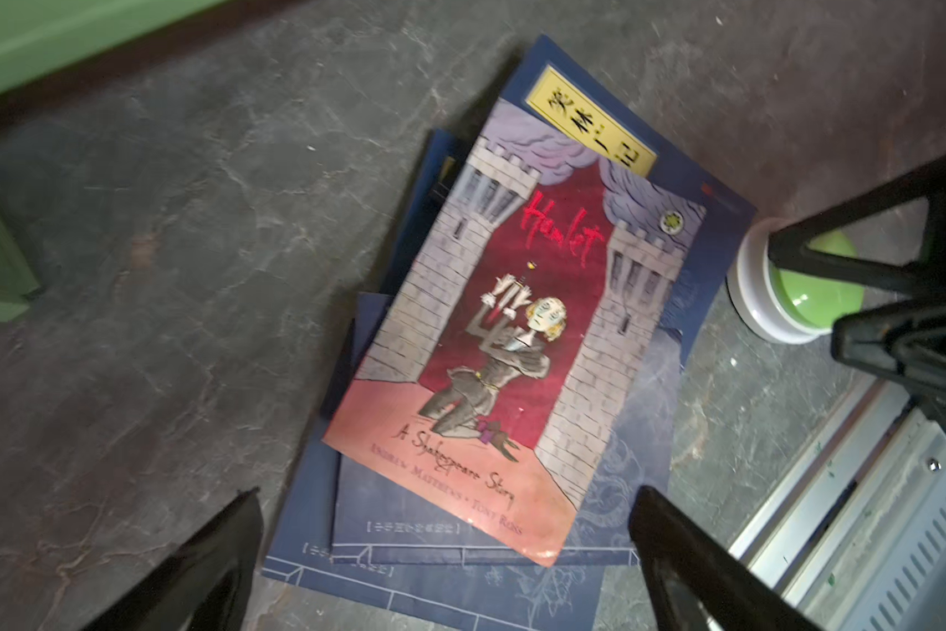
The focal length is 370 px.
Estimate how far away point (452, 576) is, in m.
0.20
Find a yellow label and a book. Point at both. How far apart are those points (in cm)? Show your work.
Yellow label: at (560, 102), depth: about 24.4 cm
Book: at (478, 412), depth: about 19.4 cm
Difference across the image: about 18.4 cm
Depth difference = 24.4 - 19.4 = 5.0 cm
Distance = sqrt(difference across the image^2 + depth difference^2) = sqrt(18.4^2 + 5.0^2) = 19.1 cm
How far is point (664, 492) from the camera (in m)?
0.21
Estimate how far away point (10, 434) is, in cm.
18.5
